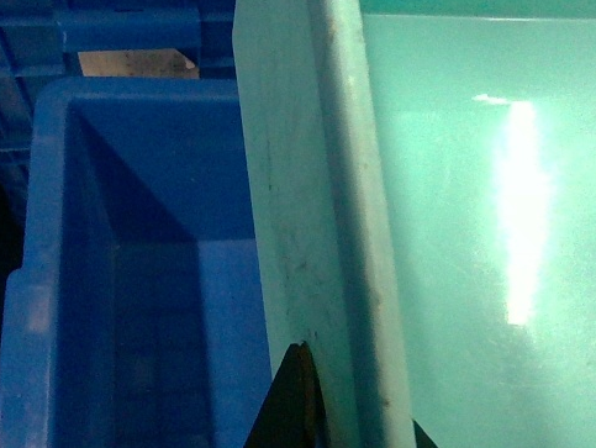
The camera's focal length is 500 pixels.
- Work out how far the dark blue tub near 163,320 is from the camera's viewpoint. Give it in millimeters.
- 360 millimeters
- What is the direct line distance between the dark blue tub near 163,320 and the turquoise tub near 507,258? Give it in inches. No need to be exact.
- 10 inches
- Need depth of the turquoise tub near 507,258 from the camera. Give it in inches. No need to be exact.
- 7 inches
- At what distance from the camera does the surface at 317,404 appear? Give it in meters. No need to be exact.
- 0.08 meters
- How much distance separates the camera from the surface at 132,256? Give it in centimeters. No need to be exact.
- 38 centimeters
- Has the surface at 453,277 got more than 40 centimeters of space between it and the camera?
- no
